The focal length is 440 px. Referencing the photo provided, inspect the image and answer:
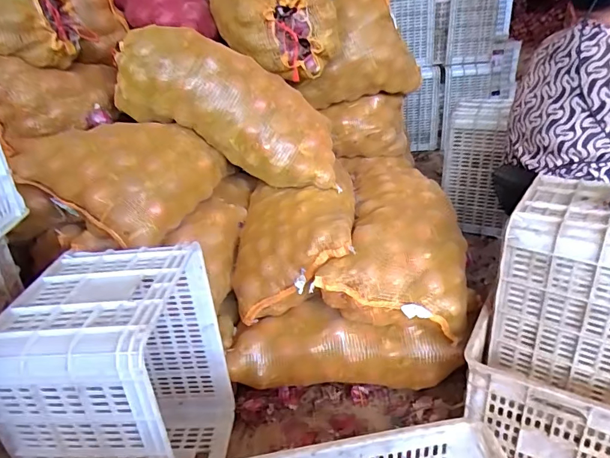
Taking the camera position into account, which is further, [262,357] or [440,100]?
[440,100]

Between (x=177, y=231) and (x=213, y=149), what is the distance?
28.3 cm

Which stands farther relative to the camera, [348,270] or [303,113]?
[303,113]

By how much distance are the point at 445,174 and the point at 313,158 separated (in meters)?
0.75

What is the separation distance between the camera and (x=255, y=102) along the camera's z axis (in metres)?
1.23

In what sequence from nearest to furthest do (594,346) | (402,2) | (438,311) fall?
(594,346)
(438,311)
(402,2)

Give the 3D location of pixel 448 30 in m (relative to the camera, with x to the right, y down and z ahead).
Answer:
(0.827, -1.137, 2.543)

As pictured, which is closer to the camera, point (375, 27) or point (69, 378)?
point (69, 378)

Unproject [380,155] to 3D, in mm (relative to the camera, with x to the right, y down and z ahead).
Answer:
(297, -286, 1732)

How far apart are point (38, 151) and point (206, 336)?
2.204 ft

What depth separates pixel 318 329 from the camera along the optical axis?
1.18 metres

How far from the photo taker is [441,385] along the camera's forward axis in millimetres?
1165

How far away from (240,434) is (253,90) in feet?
2.99

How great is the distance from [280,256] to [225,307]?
28.9 centimetres

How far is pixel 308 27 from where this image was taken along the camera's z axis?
128.4cm

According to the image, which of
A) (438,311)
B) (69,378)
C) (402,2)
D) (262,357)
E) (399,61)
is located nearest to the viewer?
(69,378)

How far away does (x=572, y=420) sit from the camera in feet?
2.69

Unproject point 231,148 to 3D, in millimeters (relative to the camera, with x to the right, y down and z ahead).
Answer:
(-214, -233, 1285)

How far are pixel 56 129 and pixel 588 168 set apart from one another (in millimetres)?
1418

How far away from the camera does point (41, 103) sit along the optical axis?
1252mm

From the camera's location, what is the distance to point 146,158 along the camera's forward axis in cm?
116.4

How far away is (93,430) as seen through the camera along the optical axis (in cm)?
73.0

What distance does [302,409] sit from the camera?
1.15 meters
